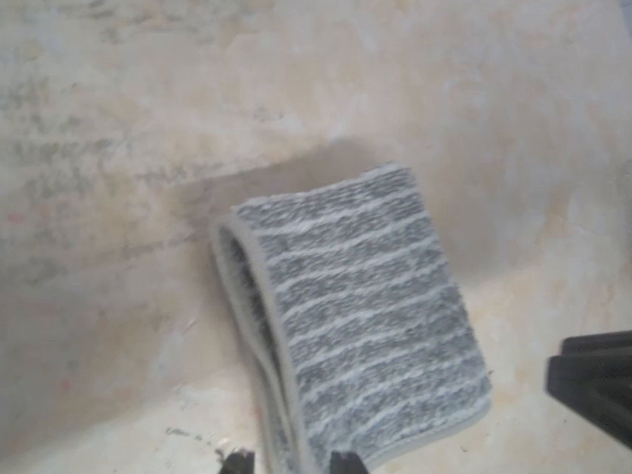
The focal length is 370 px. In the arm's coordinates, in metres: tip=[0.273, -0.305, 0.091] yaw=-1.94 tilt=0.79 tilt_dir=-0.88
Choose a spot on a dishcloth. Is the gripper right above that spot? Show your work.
Dishcloth: at (370, 372)
Spot straight below the gripper: (199, 398)
Gap right in the image ≈ 0.068 m
Gap up in the image ≈ 0.010 m
Image right, in the arm's axes = (cos(yaw), sin(yaw)) = (cos(-1.94), sin(-1.94)) = (-0.361, -0.933)
Image up, in the arm's axes = (-sin(yaw), cos(yaw)) = (0.933, -0.361)
Move = gap right × image right + gap up × image up = 0.068 × (-0.361, -0.933) + 0.010 × (0.933, -0.361) = (-0.015, -0.067) m
Goal = tip + move = (0.273, -0.305) + (-0.015, -0.067) = (0.258, -0.372) m
Distance to move = √((-0.015)² + (-0.067)²) = 0.069 m
Lined up (within 0.02 m)? 0.069 ≥ 0.02, so no
